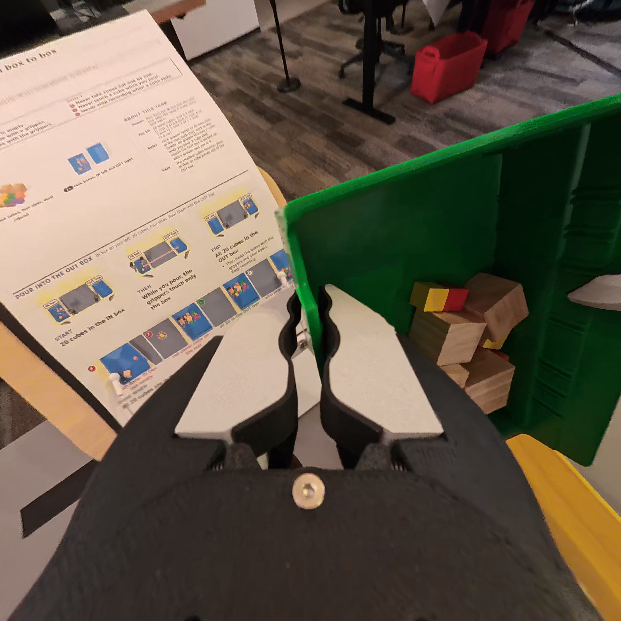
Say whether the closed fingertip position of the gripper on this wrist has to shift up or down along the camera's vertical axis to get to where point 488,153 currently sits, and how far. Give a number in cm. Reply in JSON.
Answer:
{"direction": "up", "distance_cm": 10.3}

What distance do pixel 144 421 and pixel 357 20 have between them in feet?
15.858

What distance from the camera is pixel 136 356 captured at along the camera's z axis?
0.942 ft

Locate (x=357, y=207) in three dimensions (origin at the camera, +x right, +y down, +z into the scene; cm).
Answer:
(3.2, -6.9, 17.6)

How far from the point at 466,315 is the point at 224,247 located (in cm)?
25.3

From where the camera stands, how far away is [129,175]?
0.271 meters

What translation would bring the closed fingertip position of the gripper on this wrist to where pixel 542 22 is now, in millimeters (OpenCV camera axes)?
(2195, -2711, 2322)

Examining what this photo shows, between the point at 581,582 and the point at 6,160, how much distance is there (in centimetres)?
79.0

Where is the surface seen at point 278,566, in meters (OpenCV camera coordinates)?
(-0.005, 0.040, 0.041)

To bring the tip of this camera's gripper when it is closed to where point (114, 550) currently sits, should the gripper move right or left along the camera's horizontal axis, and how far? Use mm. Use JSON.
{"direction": "left", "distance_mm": 32}

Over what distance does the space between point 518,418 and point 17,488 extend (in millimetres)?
785

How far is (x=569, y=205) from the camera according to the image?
6.94 inches

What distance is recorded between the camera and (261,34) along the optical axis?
3.475 m

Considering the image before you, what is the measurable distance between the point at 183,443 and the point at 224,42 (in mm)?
4937

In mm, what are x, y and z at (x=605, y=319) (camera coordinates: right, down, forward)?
(199, 6, 176)

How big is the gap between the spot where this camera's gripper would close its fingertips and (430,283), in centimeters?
12.2

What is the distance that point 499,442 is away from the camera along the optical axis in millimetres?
61

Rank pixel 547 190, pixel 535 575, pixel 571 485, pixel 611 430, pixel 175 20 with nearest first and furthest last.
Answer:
pixel 535 575
pixel 547 190
pixel 571 485
pixel 611 430
pixel 175 20

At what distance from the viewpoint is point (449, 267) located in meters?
0.218

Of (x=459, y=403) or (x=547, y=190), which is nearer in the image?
(x=459, y=403)

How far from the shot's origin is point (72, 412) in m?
0.279

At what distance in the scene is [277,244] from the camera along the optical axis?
31.4cm

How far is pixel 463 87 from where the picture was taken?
209.0 cm

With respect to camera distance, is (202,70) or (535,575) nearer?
(535,575)

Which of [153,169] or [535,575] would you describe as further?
[153,169]

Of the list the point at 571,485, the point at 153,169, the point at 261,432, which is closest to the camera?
the point at 261,432

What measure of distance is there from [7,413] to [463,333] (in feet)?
6.727
